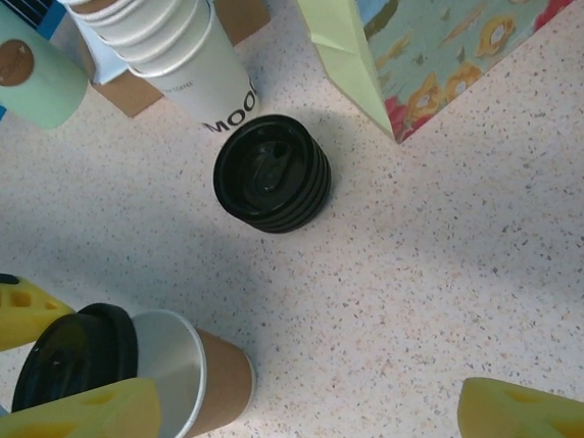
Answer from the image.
Query: Is moving the gripper left a move away from the cup?
Result: No.
Query: Locate the cup first; is the black lid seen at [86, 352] on its left or right side in the image?
Result: Left.
